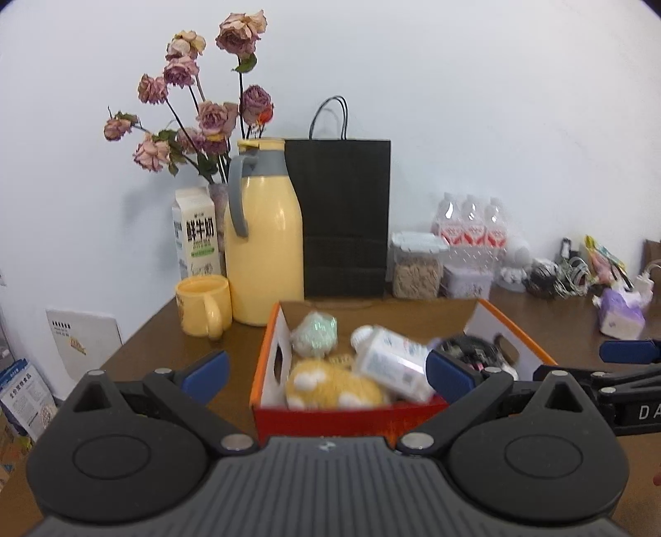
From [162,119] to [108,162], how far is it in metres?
0.218

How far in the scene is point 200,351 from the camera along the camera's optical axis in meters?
0.436

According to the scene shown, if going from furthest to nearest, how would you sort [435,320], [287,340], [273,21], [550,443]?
1. [273,21]
2. [435,320]
3. [287,340]
4. [550,443]

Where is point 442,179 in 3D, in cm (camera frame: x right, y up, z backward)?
(27.1, 23.1, -68.0)

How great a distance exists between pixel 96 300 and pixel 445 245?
103.4 cm

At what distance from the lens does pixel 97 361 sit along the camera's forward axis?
87.5cm

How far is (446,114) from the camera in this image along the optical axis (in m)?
0.627

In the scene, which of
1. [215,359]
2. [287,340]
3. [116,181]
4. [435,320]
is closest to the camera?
[215,359]

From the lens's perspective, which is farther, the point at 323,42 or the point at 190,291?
the point at 323,42

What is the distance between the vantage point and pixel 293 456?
0.054 meters

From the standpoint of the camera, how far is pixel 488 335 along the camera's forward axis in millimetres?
415

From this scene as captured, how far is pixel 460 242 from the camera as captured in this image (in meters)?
0.675

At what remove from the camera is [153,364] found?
0.389 meters

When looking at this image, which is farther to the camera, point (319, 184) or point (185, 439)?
point (319, 184)

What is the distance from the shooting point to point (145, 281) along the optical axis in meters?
0.782

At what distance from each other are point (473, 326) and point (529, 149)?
21.29 inches

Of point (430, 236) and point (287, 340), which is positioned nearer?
point (287, 340)

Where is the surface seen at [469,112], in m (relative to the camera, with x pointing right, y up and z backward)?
(0.341, 0.397, -0.621)

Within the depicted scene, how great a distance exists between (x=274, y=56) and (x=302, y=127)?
199 millimetres

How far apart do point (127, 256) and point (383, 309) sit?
29.10 inches

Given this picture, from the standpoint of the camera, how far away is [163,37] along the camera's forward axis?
22.17 inches

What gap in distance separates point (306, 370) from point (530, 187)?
749 millimetres

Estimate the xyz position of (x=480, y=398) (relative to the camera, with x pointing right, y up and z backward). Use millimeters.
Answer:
(43, -35, -75)
